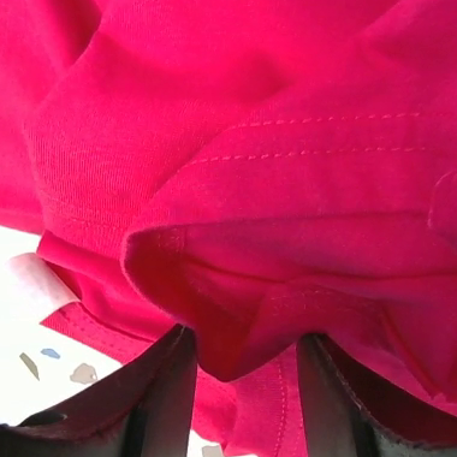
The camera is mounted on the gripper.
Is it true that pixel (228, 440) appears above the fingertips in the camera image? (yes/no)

no

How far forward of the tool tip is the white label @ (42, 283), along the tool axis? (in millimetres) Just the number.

14

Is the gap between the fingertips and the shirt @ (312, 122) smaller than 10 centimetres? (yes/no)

yes

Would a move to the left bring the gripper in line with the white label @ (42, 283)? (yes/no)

yes

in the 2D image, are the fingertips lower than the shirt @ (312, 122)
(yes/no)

yes

